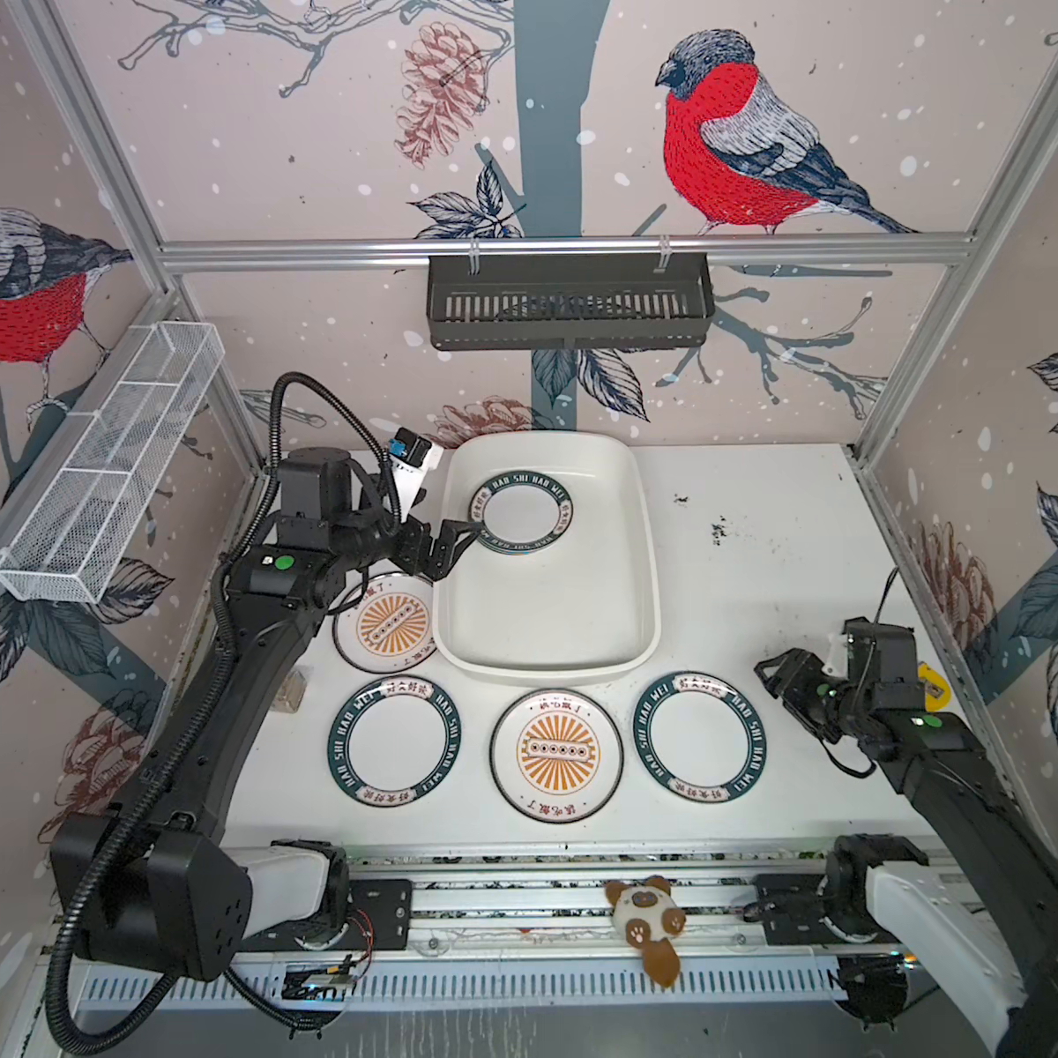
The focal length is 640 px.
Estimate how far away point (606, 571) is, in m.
1.055
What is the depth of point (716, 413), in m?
1.209
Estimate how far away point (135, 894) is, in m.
0.424
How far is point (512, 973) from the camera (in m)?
0.718
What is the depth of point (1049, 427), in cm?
80.5
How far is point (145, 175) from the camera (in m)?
0.892
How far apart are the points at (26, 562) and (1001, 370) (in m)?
1.217
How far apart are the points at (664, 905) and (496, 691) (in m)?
0.336
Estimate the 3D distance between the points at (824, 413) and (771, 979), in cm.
90.7
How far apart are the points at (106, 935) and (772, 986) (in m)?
0.666
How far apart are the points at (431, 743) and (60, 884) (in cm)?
52.1
